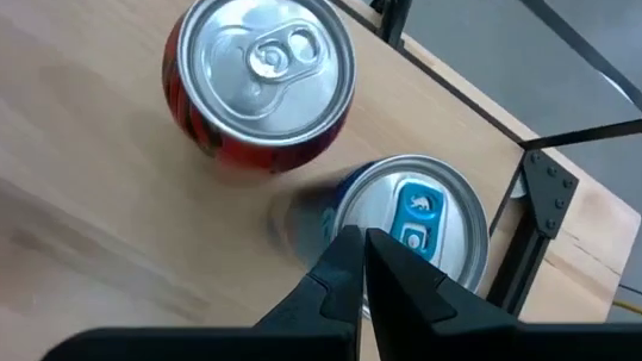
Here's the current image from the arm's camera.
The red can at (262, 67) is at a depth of 11.7 cm.
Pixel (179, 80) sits 11.3 cm from the camera.
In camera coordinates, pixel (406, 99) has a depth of 26.8 cm.
